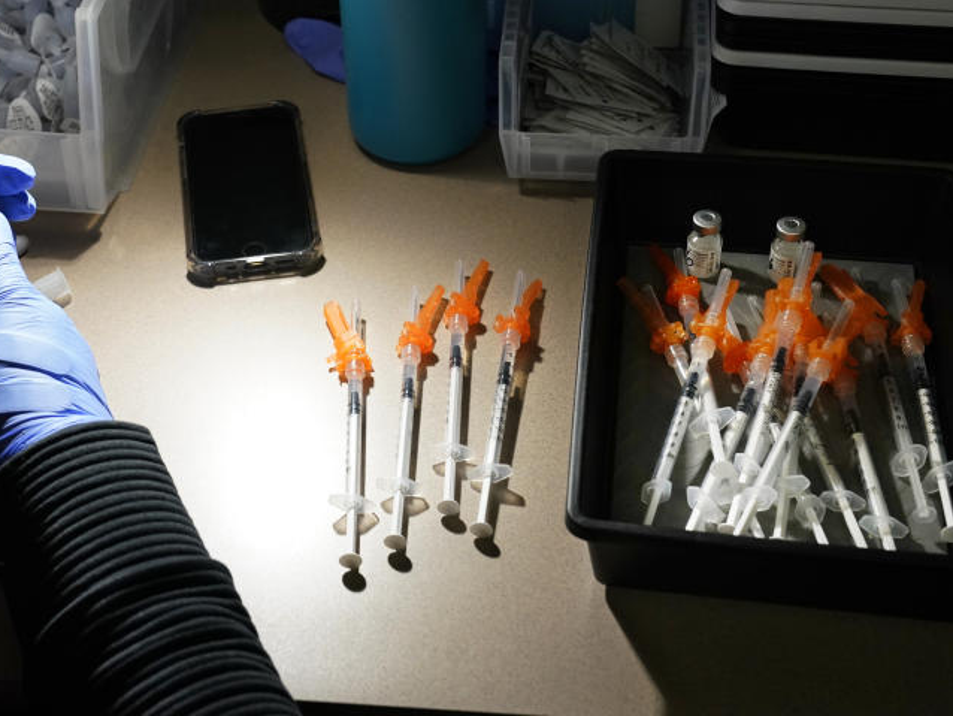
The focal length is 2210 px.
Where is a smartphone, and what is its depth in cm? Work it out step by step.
Location: (247, 195)
Endpoints: (236, 108), (257, 277)
Span in the image = √((257 − 236)² + (277 − 108)²) = 170 px
Actual span ≈ 9.7 cm
Depth = focal length × actual span ÷ span in the image = 2210 × 9.7 ÷ 170 = 126.1 cm
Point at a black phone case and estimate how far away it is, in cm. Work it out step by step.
Location: (262, 259)
Endpoints: (233, 108), (257, 278)
Span in the image = √((257 − 233)² + (278 − 108)²) = 172 px
Actual span ≈ 9.4 cm
Depth = focal length × actual span ÷ span in the image = 2210 × 9.4 ÷ 172 = 120.8 cm
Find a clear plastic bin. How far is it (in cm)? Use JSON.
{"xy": [102, 20], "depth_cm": 122.7}
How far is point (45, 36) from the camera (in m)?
1.27
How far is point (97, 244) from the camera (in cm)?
124.2
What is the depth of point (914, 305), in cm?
112.3
